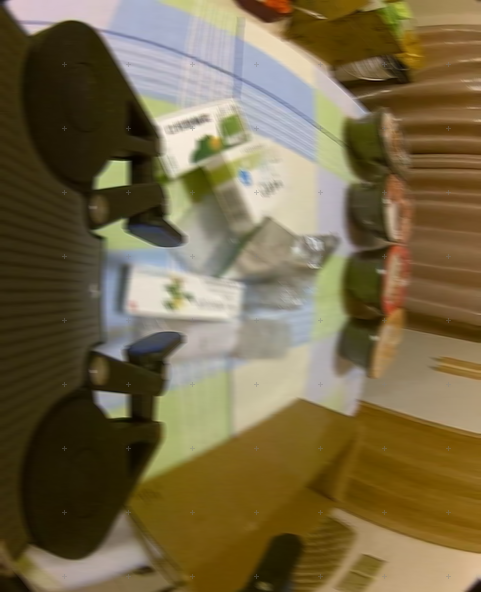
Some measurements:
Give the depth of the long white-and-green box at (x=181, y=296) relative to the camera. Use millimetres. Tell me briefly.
238 mm, roughly.
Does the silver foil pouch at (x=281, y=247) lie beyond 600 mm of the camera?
no
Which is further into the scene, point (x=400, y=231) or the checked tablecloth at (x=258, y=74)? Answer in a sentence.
Point (x=400, y=231) is the more distant one.
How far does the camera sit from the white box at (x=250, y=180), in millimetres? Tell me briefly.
Somewhere near 236 mm.
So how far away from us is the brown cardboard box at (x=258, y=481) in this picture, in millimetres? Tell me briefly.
Close to 257 mm.
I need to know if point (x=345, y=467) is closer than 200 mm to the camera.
no
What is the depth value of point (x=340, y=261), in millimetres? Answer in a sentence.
It's about 483 mm away.
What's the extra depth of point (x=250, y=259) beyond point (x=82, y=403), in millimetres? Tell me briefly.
by 229 mm
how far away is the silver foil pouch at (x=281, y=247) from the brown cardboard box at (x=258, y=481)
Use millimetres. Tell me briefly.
260 mm
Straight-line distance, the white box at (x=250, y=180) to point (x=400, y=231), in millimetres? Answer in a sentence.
The distance is about 383 mm.
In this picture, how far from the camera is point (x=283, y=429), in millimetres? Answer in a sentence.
I'd estimate 359 mm.
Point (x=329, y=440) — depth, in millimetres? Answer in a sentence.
It's about 324 mm away.
